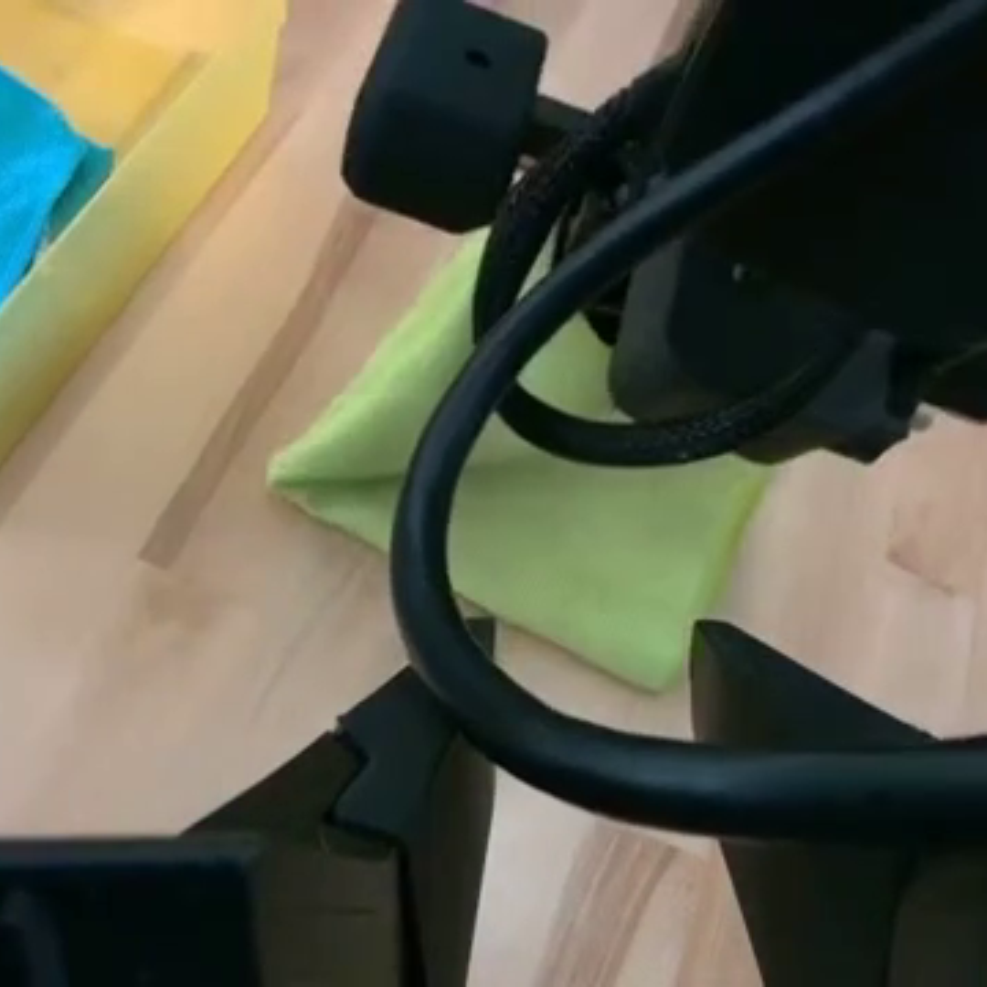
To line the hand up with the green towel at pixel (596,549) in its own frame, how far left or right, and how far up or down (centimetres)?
2.0 centimetres right / 7.7 centimetres down.

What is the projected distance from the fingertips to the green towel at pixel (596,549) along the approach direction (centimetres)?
21.6 centimetres.

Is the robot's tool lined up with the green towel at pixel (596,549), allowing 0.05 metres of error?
No.

